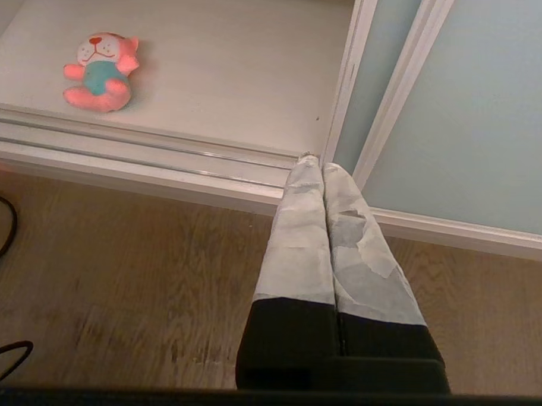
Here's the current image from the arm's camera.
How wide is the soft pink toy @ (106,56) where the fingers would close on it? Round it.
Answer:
0.12 m
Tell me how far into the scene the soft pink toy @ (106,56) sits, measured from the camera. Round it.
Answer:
0.70 m
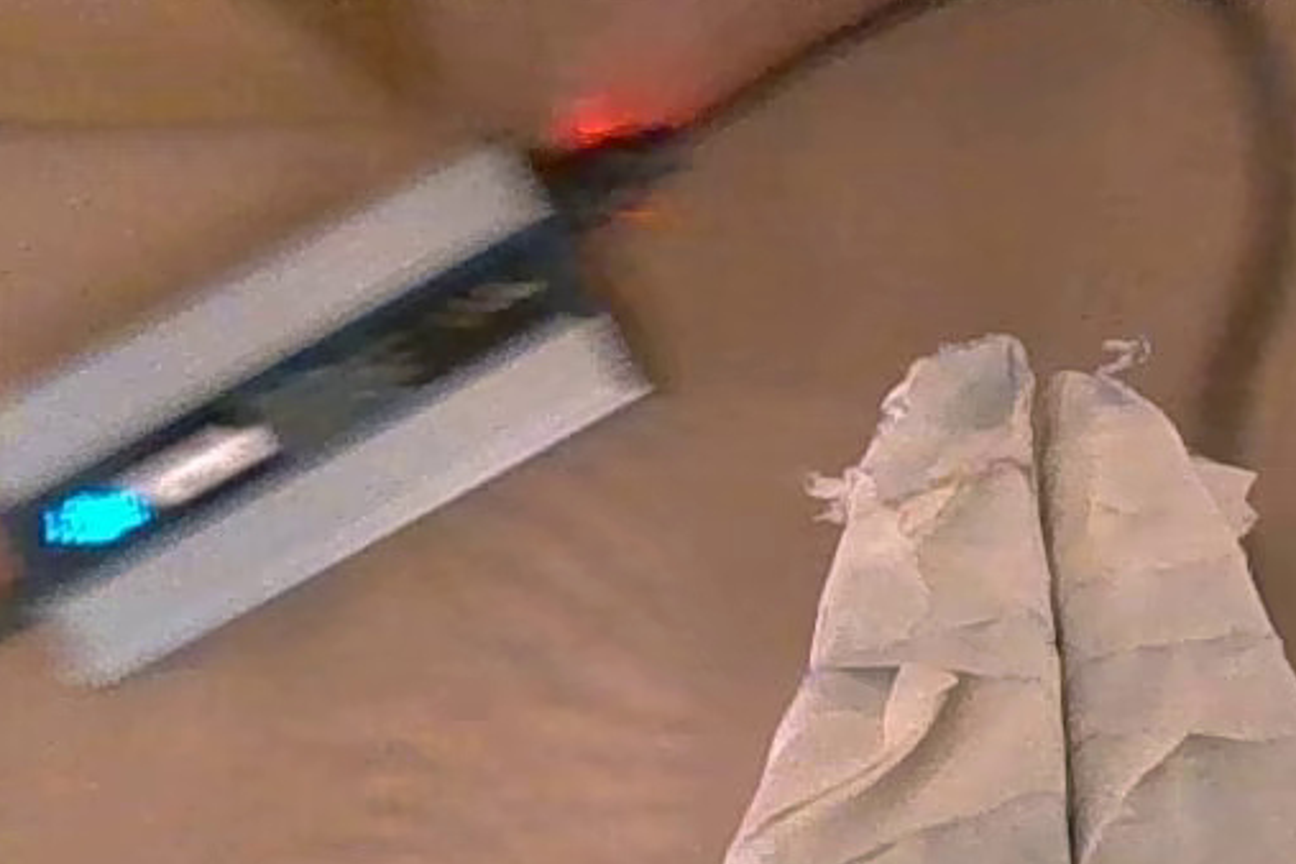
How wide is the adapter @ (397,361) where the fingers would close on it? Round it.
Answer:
0.10 m
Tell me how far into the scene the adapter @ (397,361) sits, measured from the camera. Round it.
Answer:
0.55 m
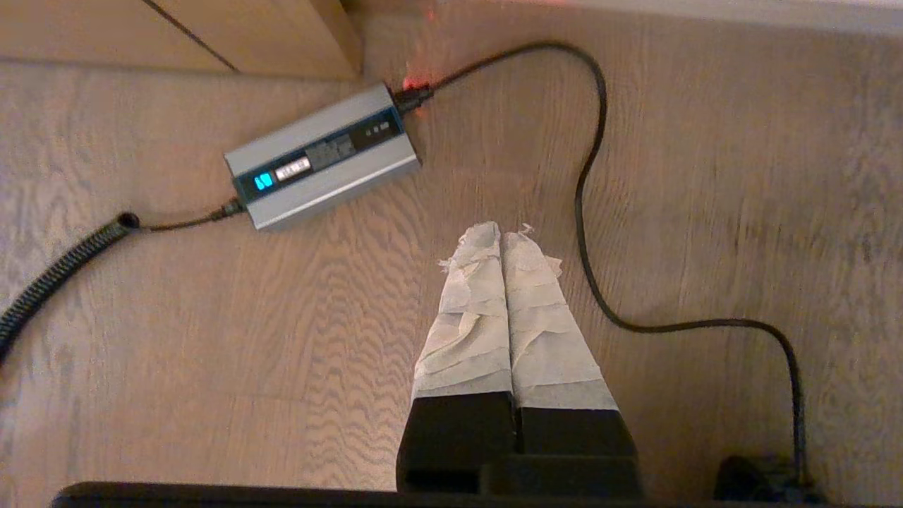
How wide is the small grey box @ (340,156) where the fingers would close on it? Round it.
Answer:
0.11 m
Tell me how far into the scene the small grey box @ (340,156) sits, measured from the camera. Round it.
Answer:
0.54 m
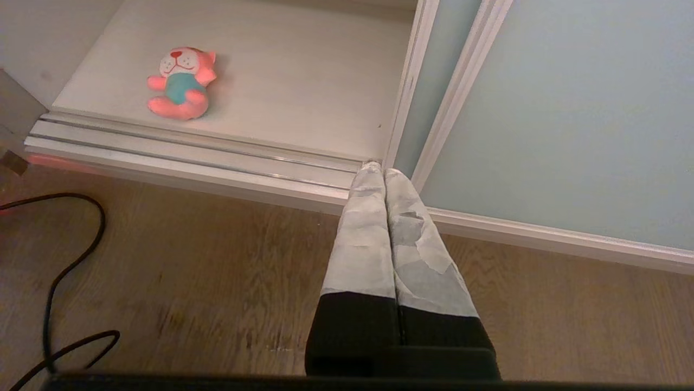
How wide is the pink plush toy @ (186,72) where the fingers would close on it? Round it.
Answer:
0.12 m
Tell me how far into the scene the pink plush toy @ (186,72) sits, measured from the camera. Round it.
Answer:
0.70 m
